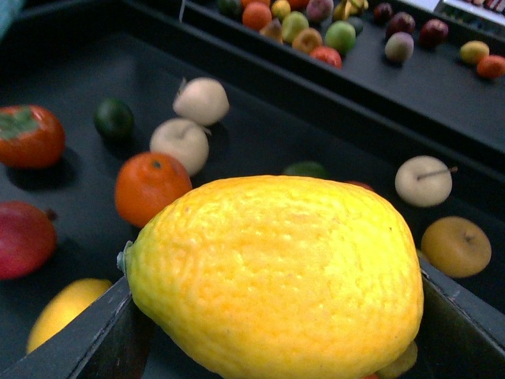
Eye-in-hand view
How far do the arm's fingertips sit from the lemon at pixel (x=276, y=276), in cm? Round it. 4 centimeters.
